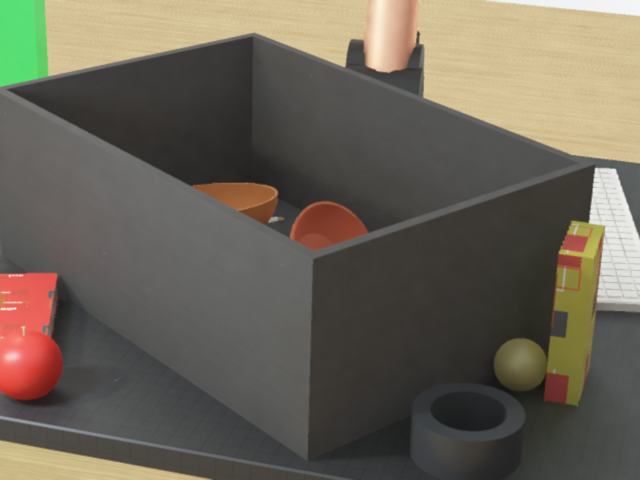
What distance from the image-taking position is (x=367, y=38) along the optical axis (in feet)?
6.676

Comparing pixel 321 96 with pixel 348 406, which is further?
pixel 321 96

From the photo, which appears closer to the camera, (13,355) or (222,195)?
(13,355)

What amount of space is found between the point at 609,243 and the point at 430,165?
282 millimetres

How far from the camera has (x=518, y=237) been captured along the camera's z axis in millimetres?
1589

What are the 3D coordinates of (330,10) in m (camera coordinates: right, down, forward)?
(0.042, -0.916, 6.029)

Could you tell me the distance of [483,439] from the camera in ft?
4.730

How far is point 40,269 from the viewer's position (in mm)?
1829

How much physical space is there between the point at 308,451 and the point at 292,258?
20.1 centimetres

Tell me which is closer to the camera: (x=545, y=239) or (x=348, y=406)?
(x=348, y=406)

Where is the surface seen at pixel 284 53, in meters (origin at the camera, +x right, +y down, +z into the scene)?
(-0.047, -0.245, 1.987)

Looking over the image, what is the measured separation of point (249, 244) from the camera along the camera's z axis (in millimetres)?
1470

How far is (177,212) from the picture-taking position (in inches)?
61.29

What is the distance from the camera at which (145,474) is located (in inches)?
117.28

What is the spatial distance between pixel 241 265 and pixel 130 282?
223mm

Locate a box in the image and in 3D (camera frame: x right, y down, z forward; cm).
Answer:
(574, 312), at (26.2, 7.5, 155.5)

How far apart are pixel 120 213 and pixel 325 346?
326 mm

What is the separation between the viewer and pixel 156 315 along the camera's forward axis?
5.389ft
